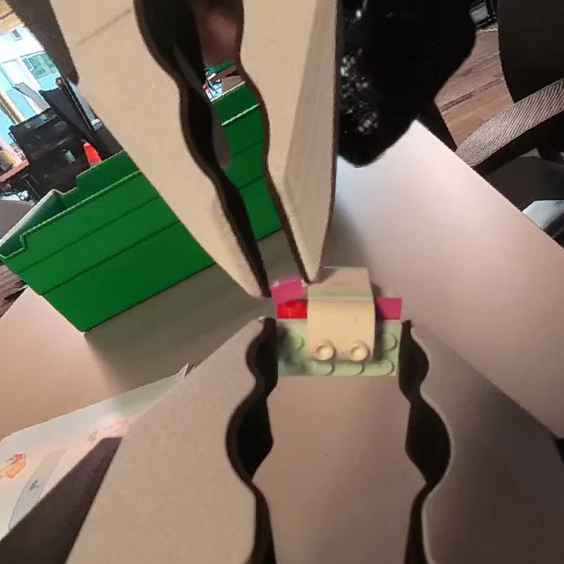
Q1. How much distance lies between the white curved-top block at (x=341, y=319) and the mint-green plate at (x=337, y=368), point to point (millimetres)? A rough figure will do. Format: JSON
A1. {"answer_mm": 14}

Q2. How much distance separates the camera from the mint-green plate at (x=337, y=368) (millimetres)? A rough figure will do. Format: JSON
A2. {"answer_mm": 135}

Q3. Quick one: how much further out is the spot at (x=356, y=31) than the spot at (x=264, y=5) (millimetres)? A rough figure will do. Format: JSON
A3. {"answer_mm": 70}

Q4. The spot at (x=5, y=156) or the white curved-top block at (x=341, y=319), farther from camera? Format: JSON
A4. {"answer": "spot at (x=5, y=156)"}

Q5. The spot at (x=285, y=209) — depth (millimetres)? A rough figure will do. Format: JSON
A5. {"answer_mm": 133}

Q6. If you stretched a string from the spot at (x=264, y=5) straight to the spot at (x=5, y=156), how long would it be (millimetres)? A rough figure will do. Format: JSON
A6. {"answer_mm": 5017}

